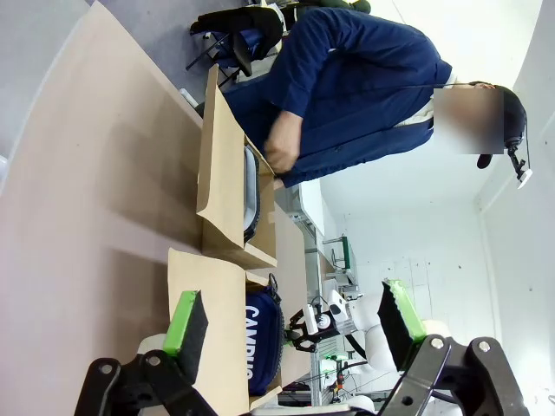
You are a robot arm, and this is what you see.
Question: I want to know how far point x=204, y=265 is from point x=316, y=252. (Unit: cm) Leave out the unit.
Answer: 214.3

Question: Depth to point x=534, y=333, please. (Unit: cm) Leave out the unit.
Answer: 201.7

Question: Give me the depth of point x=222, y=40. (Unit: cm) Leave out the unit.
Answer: 219.1

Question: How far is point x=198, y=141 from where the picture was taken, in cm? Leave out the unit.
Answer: 59.8

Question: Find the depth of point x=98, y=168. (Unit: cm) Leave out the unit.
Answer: 34.7

